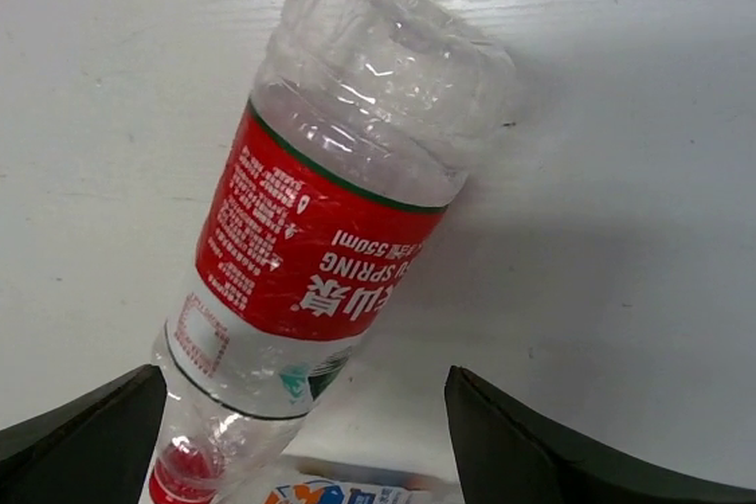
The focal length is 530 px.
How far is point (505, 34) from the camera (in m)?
0.152
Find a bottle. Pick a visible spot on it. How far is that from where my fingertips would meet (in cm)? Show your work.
Where the fingertips would meet: pixel (304, 378), depth ≈ 14.9 cm
Bottle: pixel (378, 93), depth ≈ 11.7 cm
Forward = object depth − fingertip depth = 11.7 − 14.9 = -3.2 cm
Right of the fingertips ≈ 1.8 cm
Down from the fingertips ≈ -6.7 cm
Straight-line distance = √(forward² + right² + down²) = √((-3.2)² + 1.8² + (-6.7)²) = 7.6 cm
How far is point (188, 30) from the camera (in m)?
0.180
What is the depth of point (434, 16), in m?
0.155
